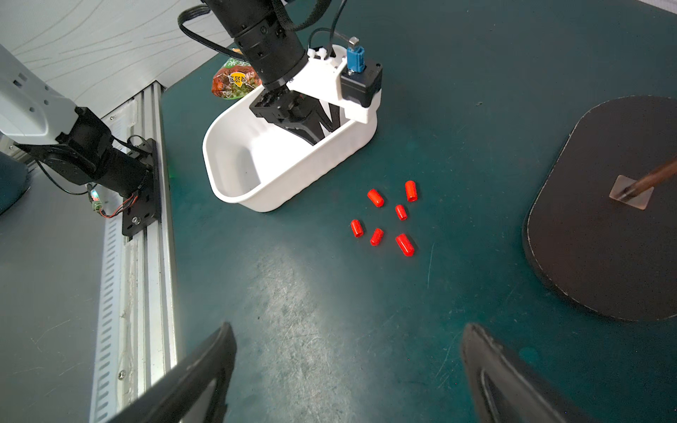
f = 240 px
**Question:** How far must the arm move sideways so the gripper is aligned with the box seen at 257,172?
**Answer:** 14.7 cm left

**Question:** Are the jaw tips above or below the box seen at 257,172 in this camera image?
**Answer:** below

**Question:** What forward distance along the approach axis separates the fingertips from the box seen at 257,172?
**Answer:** approx. 31.3 cm

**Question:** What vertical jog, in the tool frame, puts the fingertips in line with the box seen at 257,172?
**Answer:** 4.0 cm down

